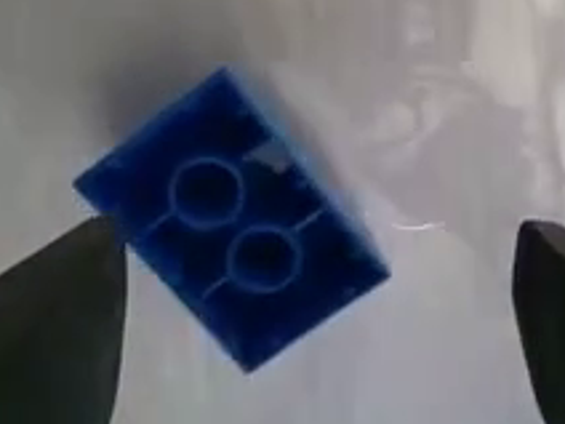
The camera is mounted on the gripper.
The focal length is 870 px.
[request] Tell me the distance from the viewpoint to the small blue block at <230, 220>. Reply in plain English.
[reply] The small blue block at <230, 220> appears at a camera distance of 13.9 cm.
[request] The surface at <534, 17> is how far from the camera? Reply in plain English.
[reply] From where the picture was taken, the surface at <534, 17> is about 16.1 cm away.
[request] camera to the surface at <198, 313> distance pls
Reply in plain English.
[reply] The depth of the surface at <198, 313> is 14.5 cm.
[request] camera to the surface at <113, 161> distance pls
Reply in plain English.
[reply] From the viewpoint of this photo, the surface at <113, 161> is 13.6 cm away.
